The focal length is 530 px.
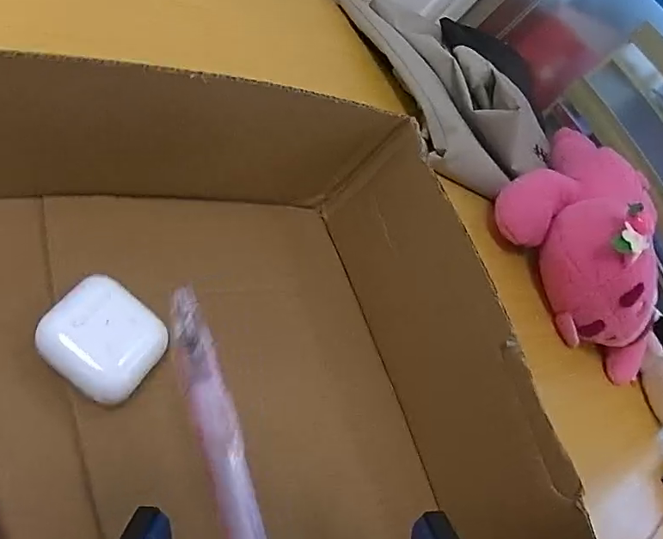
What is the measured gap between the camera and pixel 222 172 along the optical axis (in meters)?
0.262

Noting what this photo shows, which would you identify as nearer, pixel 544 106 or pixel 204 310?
pixel 204 310

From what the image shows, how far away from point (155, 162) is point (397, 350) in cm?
15.5

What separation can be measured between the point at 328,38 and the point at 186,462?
484mm

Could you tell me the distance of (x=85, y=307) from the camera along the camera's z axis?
0.176 metres

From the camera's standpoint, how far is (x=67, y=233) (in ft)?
0.699

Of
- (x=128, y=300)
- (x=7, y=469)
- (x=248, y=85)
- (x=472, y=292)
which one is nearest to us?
(x=7, y=469)

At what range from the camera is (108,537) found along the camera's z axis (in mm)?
153

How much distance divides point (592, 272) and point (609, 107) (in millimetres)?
463

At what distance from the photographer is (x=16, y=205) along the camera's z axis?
20.6cm

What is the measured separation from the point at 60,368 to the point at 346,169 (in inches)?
7.53

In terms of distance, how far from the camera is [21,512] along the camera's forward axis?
0.140 metres

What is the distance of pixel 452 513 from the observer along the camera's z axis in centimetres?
24.3

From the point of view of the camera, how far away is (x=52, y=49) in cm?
29.1

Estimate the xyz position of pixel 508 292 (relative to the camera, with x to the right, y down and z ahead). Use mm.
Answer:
(152, 16, 440)

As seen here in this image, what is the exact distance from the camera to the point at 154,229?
24.3 cm

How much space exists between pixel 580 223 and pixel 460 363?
0.878 ft

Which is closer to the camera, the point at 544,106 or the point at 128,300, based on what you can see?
the point at 128,300

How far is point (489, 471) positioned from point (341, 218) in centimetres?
16.4

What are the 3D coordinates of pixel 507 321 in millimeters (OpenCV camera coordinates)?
(80, 21, 230)

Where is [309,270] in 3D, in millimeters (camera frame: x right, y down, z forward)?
(-12, 0, 291)

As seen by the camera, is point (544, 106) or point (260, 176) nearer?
point (260, 176)

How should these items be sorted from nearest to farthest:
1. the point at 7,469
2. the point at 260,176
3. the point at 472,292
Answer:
the point at 7,469 < the point at 472,292 < the point at 260,176
